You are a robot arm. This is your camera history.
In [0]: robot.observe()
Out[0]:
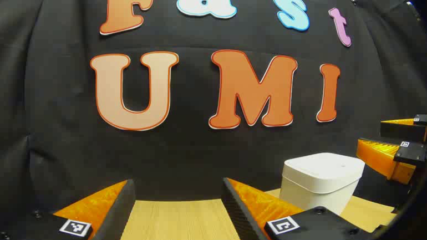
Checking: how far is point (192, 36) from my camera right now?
The camera is 22.5 inches from point (192, 36).
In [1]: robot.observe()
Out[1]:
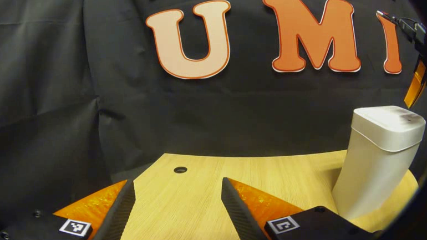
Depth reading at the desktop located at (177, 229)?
14.4 inches.
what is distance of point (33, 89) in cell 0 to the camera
The camera is 14.7 inches from point (33, 89) in cell 0.
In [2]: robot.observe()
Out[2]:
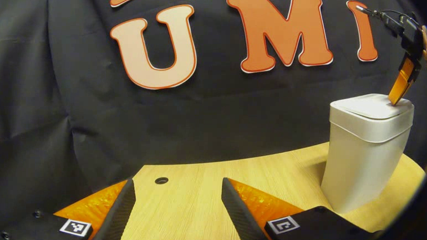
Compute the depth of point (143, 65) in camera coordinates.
About 22.0 inches from the camera.
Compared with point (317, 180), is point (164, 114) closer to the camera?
No
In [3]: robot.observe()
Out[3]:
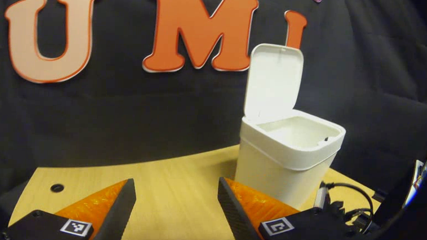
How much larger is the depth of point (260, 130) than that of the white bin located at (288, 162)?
Point (260, 130) is farther by 2.4 inches.
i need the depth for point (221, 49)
21.9 inches or so.
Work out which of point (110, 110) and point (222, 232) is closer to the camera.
That would be point (222, 232).
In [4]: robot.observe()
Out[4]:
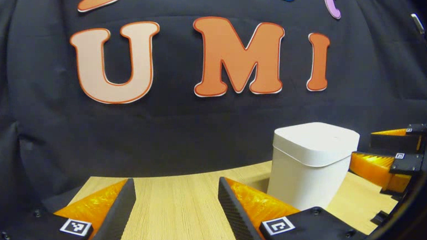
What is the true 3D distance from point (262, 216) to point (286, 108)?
That's roughly 24.1 inches.
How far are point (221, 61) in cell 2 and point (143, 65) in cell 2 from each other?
Best guess: 10.9 inches.
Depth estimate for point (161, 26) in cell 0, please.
It's about 21.3 inches away.
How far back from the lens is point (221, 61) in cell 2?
The camera is 22.3 inches from point (221, 61) in cell 2.
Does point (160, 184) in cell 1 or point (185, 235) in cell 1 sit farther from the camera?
Point (160, 184) in cell 1 is further.
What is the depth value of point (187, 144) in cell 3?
It's about 26.2 inches away.
